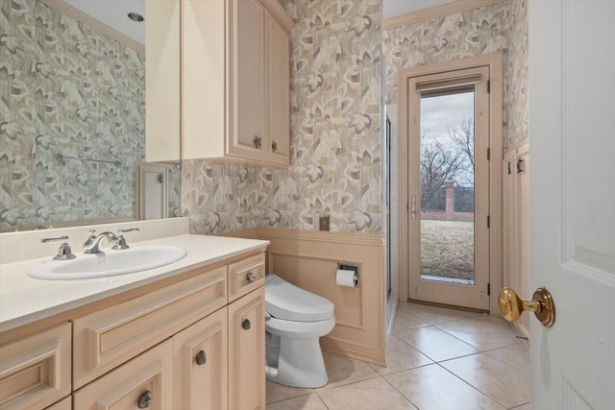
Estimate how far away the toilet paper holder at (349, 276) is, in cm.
194.2
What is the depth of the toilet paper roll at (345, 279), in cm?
189.0
